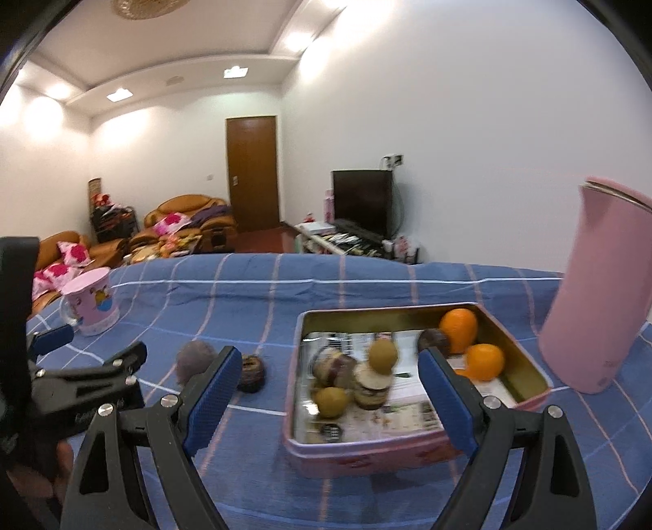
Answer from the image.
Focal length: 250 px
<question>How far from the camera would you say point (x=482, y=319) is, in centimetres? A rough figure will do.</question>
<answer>23 cm</answer>
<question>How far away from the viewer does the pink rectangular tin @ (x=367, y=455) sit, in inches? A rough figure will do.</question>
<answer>5 in</answer>
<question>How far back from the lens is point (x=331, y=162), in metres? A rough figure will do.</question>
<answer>2.39 m</answer>
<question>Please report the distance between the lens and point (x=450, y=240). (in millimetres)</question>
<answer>1247 mm</answer>
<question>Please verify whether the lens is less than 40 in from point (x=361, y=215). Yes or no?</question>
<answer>No</answer>
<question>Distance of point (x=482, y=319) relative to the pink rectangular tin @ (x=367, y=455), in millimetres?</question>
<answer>196 mm</answer>
